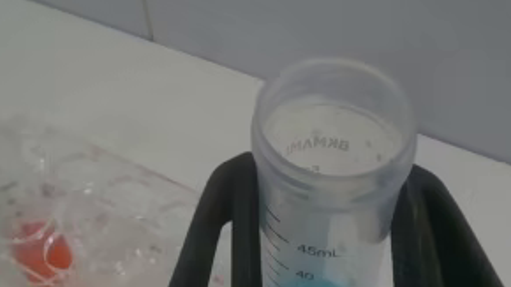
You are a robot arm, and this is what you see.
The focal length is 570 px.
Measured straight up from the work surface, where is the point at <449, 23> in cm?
Its height is 9.5 cm.

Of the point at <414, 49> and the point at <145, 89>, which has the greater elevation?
The point at <414, 49> is higher.

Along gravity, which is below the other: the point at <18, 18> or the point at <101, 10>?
It's the point at <18, 18>.

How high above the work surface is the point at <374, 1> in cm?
Its height is 9.7 cm.

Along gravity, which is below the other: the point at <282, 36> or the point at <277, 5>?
It's the point at <282, 36>.

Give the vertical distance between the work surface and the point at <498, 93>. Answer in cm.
Its height is 5.5 cm.

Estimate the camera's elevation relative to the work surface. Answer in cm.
The camera is at 29.2 cm.

